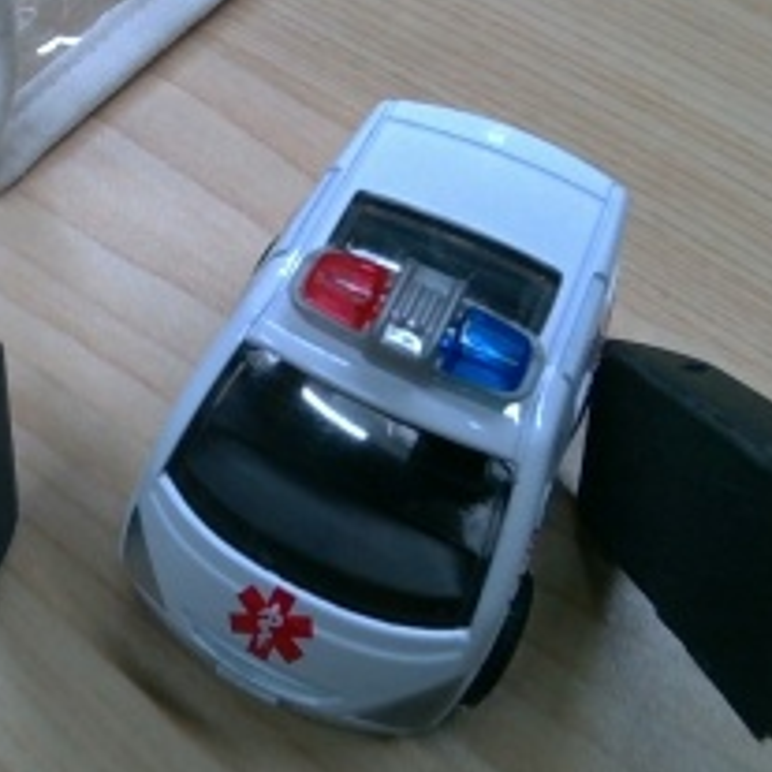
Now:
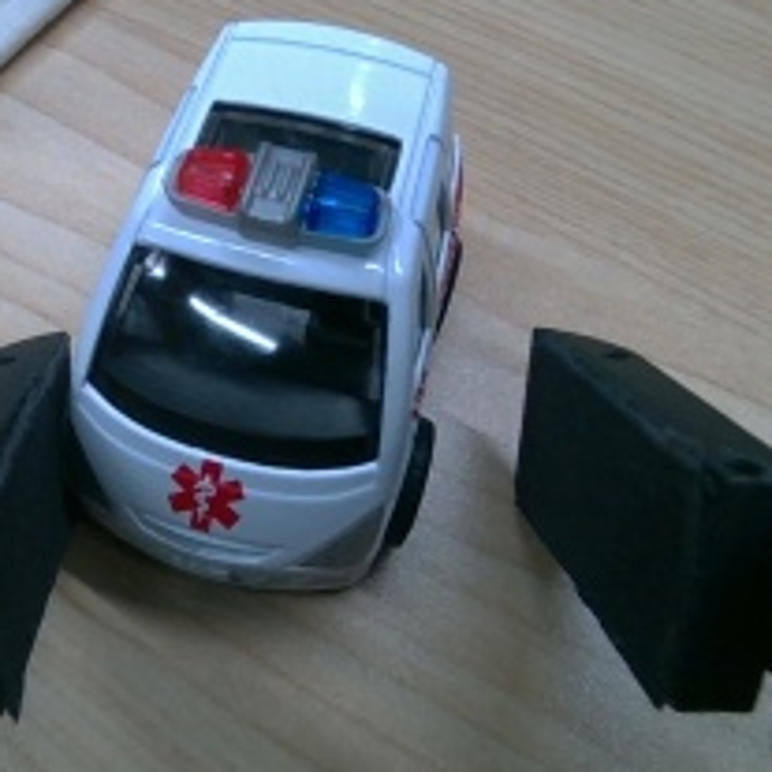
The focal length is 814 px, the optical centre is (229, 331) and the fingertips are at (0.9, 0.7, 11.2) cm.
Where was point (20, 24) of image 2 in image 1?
[131, 52]
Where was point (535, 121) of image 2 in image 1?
[681, 205]
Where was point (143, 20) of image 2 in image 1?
[261, 56]
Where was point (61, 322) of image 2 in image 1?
[162, 391]
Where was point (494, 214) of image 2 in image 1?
[636, 309]
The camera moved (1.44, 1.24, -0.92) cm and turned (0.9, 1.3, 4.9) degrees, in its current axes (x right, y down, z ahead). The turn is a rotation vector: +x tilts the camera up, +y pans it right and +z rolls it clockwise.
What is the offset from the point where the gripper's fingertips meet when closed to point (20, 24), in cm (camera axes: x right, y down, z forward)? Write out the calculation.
In image 1: (131, 52)
Lens distortion: small
With the camera's turn undone = (131, 52) rotated by (-0.9, -1.3, -4.9) degrees = (90, 75)
Parallax in x = 90 − 20 = 70 px
Pixels from centre = 90 − 229 = -139 px
Depth = (focal length × move right − pixels from centre × move ahead) ÷ parallax = (814 × 1.44 − (-139) × (-0.92)) ÷ 70 = (1172.16 − 127.88) ÷ 70 = 1044.28 ÷ 70 = 14.9 cm
Right of the camera = (x − centre x) × depth ÷ focal length = (20 − 229) × 14.9 ÷ 814 = -3.8 cm
Down from the camera = (y − centre y) × depth ÷ focal length = (24 − 331) × 14.9 ÷ 814 = -5.6 cm
From the fingertips = (right, down, depth) − fingertips = (-3.8, -5.6, 14.9) − (0.9, 0.7, 11.2) = (-4.7, -6.3, 3.7) cm
Between the fingers? no
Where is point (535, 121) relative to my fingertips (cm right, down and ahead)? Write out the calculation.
In image 1: (681, 205)
Lens distortion: small
With the camera's turn undone = (681, 205) rotated by (-0.9, -1.3, -4.9) degrees = (644, 183)
Parallax in x = 644 − 535 = 109 px
Pixels from centre = 644 − 229 = 415 px
Depth = (focal length × move right − pixels from centre × move ahead) ÷ parallax = (814 × 1.44 − 415 × (-0.92)) ÷ 109 = (1172.16 − (-381.8)) ÷ 109 = 1553.96 ÷ 109 = 14.3 cm
Right of the camera = (x − centre x) × depth ÷ focal length = (535 − 229) × 14.3 ÷ 814 = 5.4 cm
Down from the camera = (y − centre y) × depth ÷ focal length = (121 − 331) × 14.3 ÷ 814 = -3.7 cm
From the fingertips = (right, down, depth) − fingertips = (5.4, -3.7, 14.3) − (0.9, 0.7, 11.2) = (4.5, -4.4, 3.1) cm
Between the fingers? no
